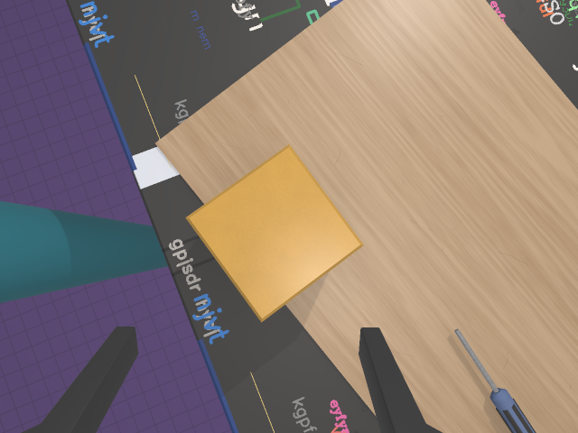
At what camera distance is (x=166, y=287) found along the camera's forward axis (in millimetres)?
1173

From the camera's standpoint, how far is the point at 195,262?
260 millimetres

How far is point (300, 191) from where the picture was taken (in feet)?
0.659

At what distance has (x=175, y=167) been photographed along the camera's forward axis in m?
0.262

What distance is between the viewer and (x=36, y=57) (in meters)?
1.200

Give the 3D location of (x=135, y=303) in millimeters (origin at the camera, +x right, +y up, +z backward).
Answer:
(-450, -255, -1165)

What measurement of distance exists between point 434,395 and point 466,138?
0.174 meters

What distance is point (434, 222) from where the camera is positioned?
0.884 ft

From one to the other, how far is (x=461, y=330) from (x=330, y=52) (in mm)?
207

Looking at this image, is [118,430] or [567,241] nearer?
[567,241]

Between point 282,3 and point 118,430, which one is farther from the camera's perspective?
point 118,430

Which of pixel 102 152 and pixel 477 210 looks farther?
pixel 102 152

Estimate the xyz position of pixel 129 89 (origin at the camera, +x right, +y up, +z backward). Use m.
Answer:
(-0.106, 0.085, -0.266)

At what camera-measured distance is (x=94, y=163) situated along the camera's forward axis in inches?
46.72

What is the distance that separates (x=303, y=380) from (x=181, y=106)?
198 mm

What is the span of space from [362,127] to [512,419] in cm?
21.0

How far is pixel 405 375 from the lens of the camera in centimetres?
26.1

